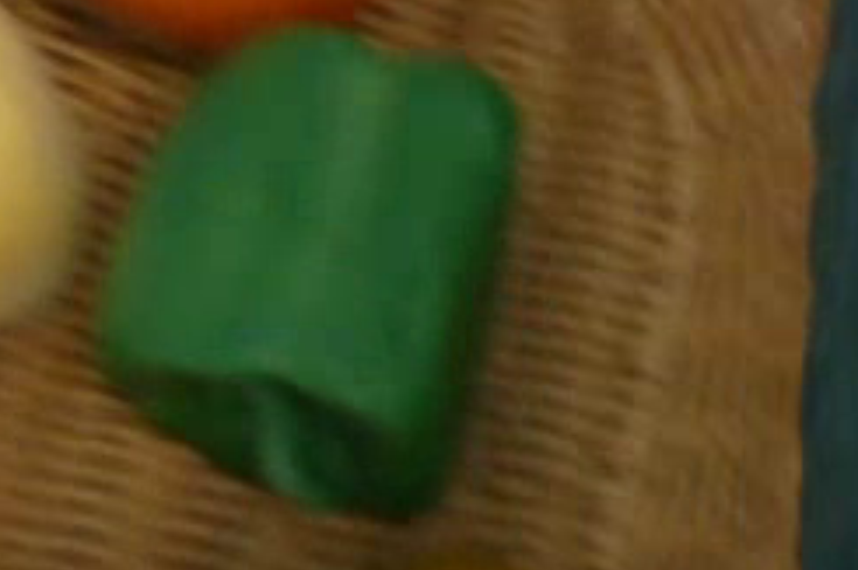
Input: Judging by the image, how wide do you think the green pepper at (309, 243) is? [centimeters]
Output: about 6.4 centimetres
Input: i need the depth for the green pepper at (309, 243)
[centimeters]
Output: about 37.0 centimetres
